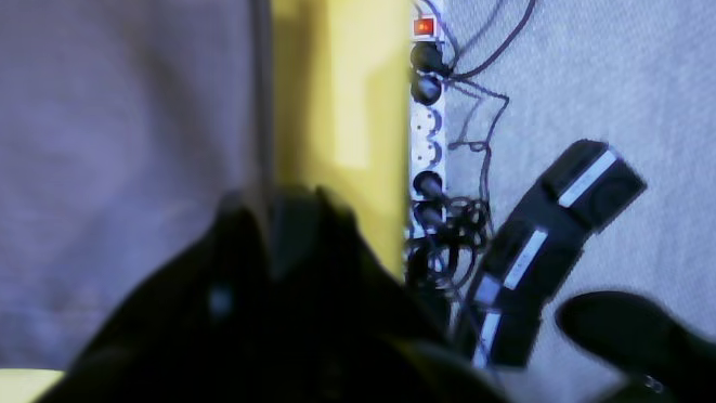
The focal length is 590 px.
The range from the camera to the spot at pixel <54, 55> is 0.141 metres.
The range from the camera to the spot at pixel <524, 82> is 0.901 metres.
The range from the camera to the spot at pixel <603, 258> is 0.988 metres.
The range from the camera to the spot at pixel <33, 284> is 0.150 metres.
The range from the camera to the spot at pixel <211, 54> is 0.134 metres.
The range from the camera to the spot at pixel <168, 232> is 0.144 metres.
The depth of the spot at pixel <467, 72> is 0.889 metres.
